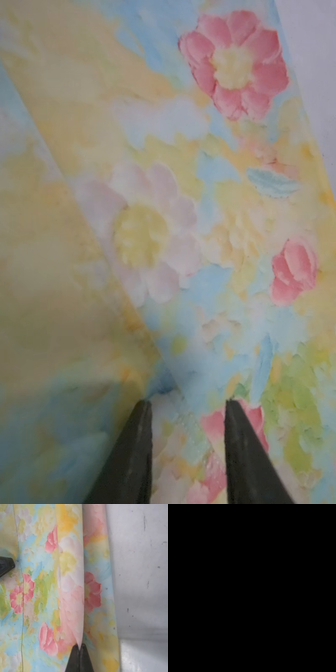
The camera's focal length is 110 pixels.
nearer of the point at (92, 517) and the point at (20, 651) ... The point at (92, 517).
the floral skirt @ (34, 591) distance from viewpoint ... 15.9 centimeters.
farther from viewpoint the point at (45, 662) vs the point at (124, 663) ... The point at (45, 662).
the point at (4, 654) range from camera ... 19.7 centimeters.
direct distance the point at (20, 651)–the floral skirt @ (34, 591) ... 10.2 centimeters.
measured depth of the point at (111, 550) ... 12.5 centimeters.
